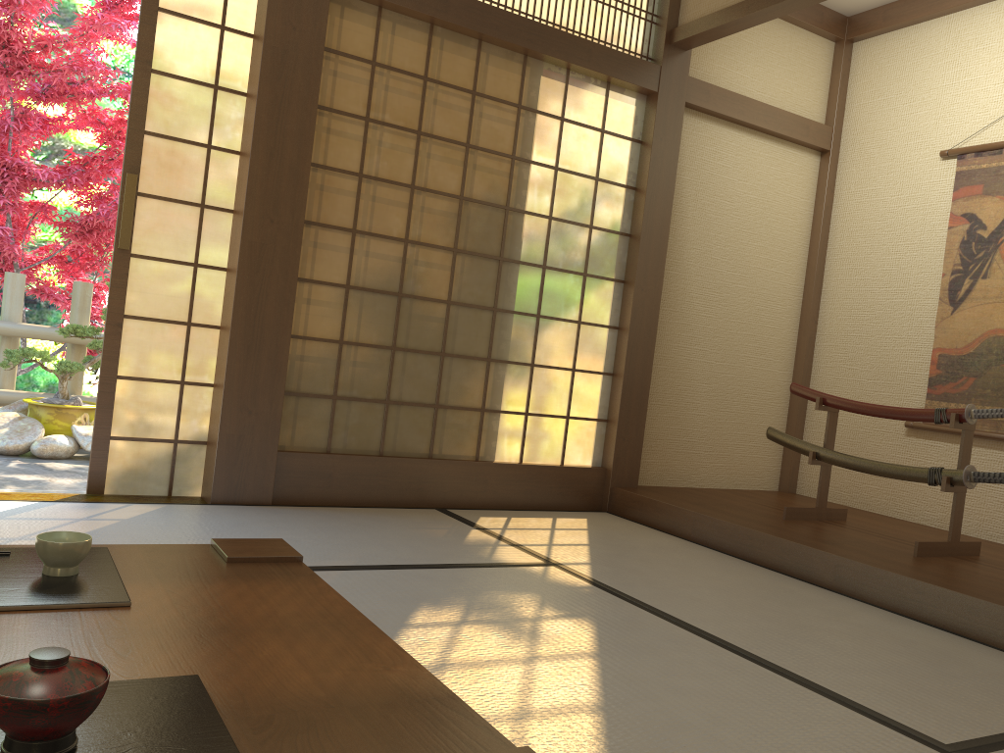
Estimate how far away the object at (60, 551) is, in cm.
125.9
